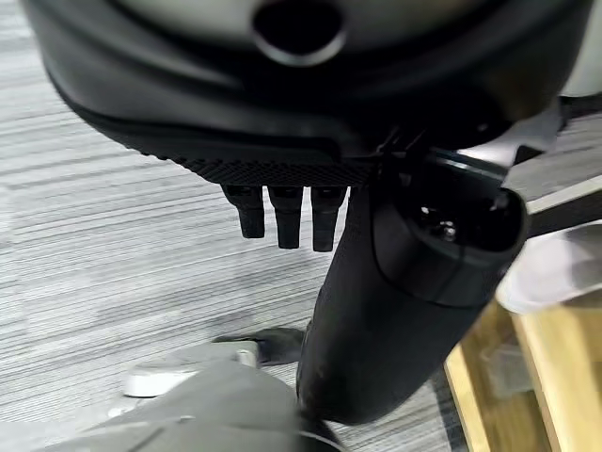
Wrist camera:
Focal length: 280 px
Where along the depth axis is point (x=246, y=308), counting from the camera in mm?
Point (x=246, y=308) sits about 555 millimetres away.
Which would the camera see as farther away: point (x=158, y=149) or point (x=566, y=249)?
Point (x=566, y=249) is more distant.
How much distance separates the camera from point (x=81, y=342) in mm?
Estimated at 514 millimetres.
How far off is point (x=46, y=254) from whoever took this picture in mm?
Around 524 millimetres.
